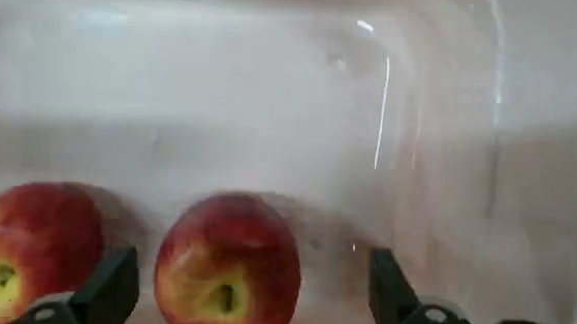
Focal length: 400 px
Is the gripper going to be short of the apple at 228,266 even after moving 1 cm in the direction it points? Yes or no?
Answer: Yes
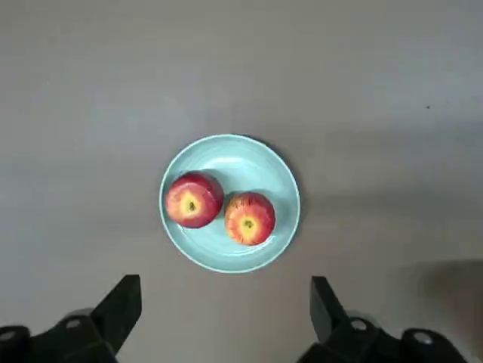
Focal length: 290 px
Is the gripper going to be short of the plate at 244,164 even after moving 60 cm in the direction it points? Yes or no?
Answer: No
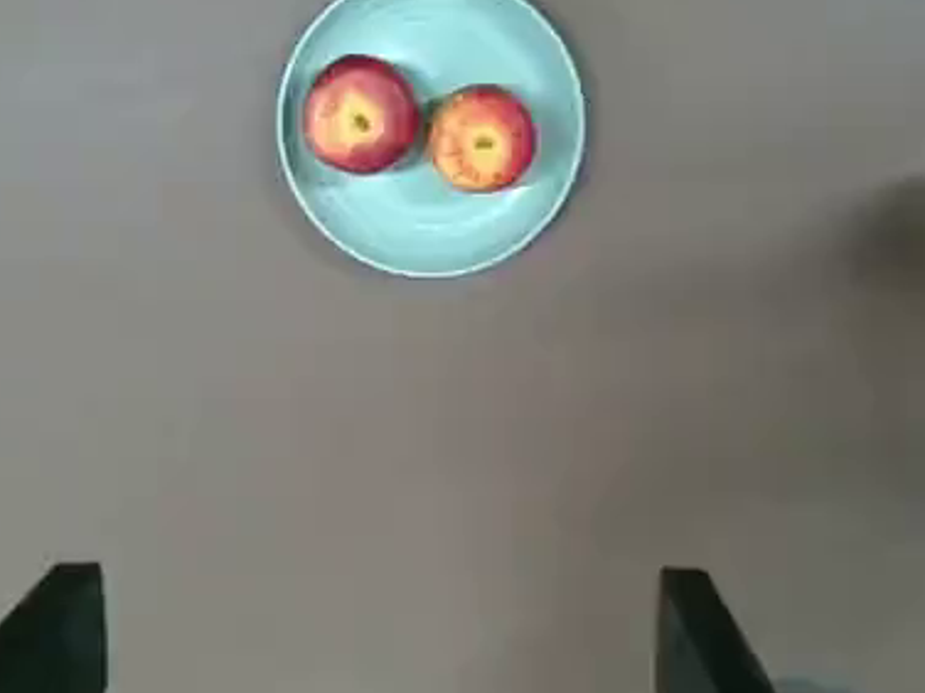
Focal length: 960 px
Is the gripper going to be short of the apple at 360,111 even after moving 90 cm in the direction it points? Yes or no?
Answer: No
